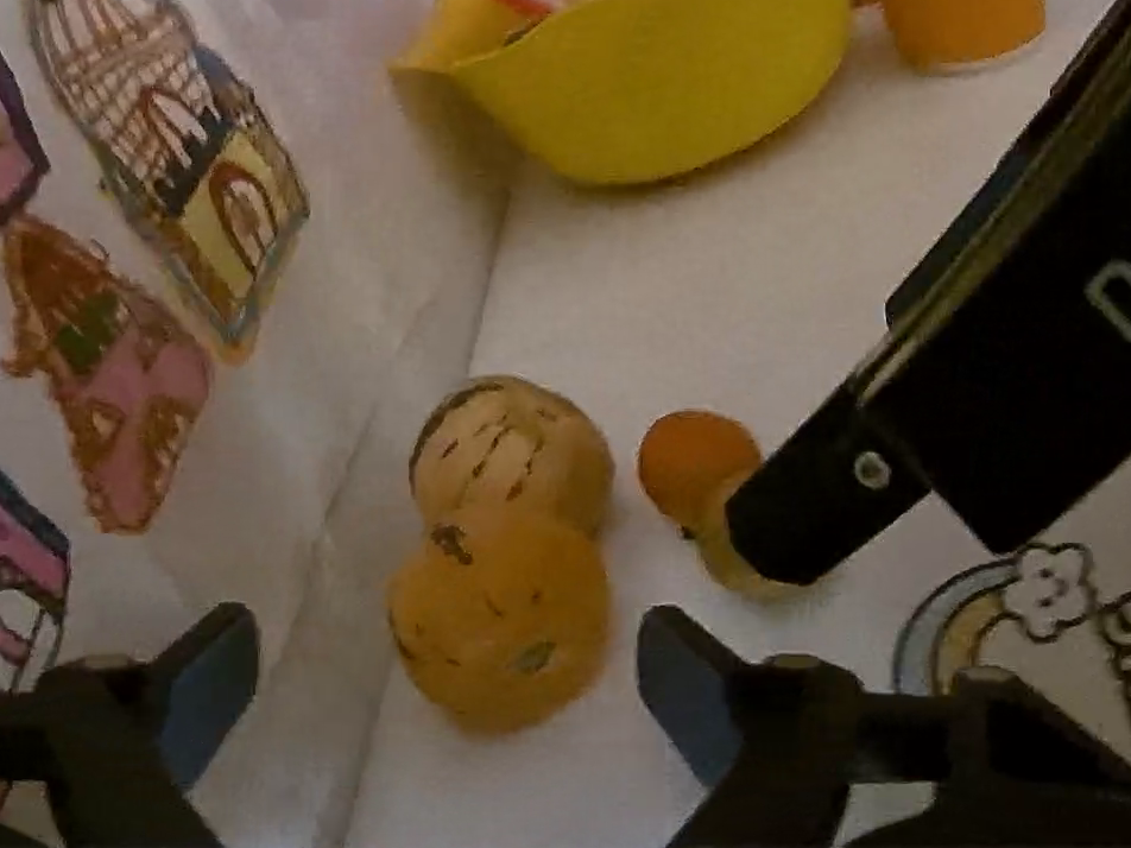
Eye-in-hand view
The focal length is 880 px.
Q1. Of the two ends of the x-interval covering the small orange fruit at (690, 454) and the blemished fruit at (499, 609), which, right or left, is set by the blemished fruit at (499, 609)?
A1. left

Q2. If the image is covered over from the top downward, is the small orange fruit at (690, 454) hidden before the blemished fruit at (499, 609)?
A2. yes

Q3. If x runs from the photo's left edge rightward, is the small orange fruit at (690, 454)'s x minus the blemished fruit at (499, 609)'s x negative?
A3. no

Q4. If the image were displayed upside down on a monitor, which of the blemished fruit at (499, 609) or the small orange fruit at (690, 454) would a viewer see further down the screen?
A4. the small orange fruit

